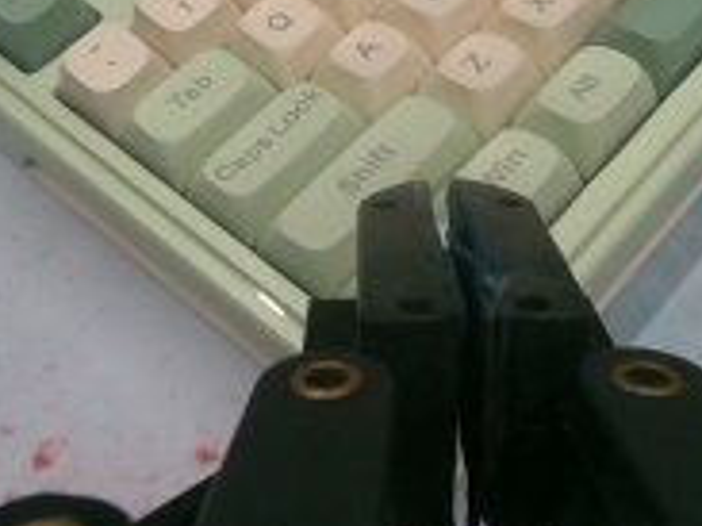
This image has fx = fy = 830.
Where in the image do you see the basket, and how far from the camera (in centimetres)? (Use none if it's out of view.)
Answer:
none
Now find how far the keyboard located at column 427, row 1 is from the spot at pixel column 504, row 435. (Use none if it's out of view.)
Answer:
The spot at pixel column 504, row 435 and the keyboard located at column 427, row 1 sit about 10.4 cm from each other.
